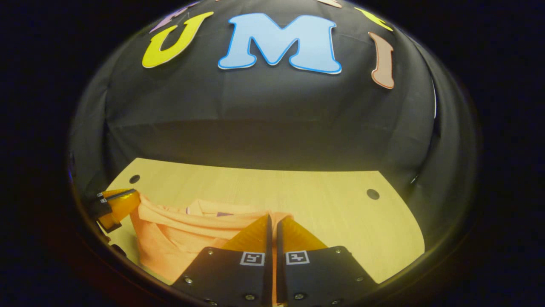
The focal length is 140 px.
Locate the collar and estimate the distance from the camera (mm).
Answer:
(213,209), 275 mm

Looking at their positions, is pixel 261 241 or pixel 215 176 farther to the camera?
pixel 215 176

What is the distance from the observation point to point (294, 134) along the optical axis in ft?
1.312

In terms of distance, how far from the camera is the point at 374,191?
1.176 feet

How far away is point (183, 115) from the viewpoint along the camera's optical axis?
14.01 inches

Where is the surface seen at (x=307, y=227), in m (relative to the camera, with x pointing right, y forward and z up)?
(0.078, 0.261, -0.181)

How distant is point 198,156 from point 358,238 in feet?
1.819

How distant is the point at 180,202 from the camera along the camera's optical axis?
0.279m

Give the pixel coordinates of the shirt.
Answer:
(170, 238)

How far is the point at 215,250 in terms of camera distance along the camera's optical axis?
6.3 centimetres

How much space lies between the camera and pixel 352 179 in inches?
16.60

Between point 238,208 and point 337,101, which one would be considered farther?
point 337,101

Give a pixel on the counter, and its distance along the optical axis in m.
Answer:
[340, 213], 0.294 m

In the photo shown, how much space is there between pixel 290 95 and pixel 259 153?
0.722ft

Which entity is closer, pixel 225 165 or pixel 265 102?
pixel 265 102

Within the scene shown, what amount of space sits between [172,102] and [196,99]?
0.343 ft

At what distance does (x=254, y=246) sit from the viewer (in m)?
0.081

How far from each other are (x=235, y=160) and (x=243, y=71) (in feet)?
1.038

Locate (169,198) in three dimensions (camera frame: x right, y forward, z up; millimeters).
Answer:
(-286, 278, -130)

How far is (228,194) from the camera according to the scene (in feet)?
1.097
